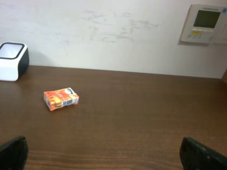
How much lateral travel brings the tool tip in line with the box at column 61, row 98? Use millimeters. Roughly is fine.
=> 104 left
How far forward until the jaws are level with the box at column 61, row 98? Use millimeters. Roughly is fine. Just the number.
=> 267
